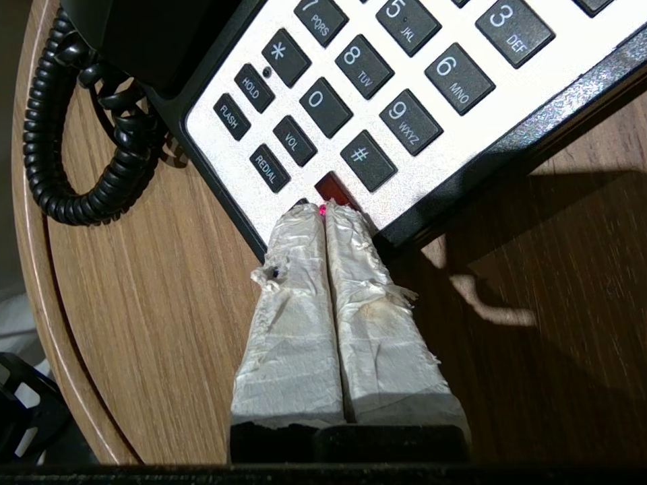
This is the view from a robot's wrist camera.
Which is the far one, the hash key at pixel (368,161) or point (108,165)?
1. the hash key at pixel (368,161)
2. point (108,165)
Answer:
2
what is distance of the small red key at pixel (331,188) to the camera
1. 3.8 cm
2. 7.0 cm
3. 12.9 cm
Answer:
3
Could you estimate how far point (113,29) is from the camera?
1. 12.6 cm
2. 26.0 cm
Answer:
1
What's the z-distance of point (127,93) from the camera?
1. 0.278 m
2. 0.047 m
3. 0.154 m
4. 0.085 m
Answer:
3
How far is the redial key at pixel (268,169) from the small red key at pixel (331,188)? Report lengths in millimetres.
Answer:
23 mm.
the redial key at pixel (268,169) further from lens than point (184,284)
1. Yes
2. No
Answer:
2
